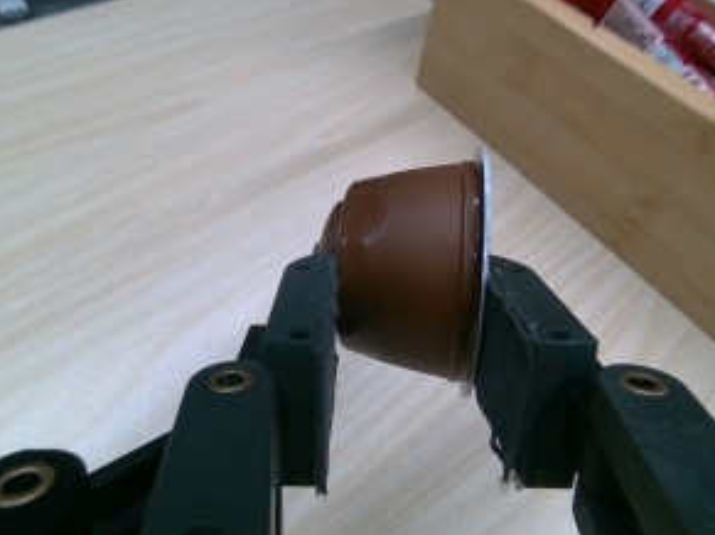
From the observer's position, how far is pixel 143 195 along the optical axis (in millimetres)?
236

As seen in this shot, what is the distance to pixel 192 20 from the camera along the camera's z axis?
32.2cm

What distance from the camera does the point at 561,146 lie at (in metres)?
0.240

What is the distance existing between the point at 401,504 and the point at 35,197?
0.643ft

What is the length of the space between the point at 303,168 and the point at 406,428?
5.23 inches

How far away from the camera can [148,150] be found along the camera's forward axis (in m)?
0.253

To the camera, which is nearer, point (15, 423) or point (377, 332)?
point (377, 332)

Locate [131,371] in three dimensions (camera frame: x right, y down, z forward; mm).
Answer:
(-80, 37, 187)

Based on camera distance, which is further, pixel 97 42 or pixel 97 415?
pixel 97 42

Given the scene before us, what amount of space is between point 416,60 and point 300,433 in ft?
0.943

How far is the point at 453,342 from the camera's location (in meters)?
0.102

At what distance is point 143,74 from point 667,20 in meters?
0.251

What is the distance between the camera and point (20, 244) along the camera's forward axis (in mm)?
215

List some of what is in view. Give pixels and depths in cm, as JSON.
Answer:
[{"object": "brown coffee pod", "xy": [409, 278], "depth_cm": 10.2}]

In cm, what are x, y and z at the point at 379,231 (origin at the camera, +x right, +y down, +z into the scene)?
(0.4, -0.7, 10.7)

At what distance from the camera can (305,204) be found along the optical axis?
0.794 ft

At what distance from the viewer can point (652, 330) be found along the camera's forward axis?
0.719 ft

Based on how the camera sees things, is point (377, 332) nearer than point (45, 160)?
Yes
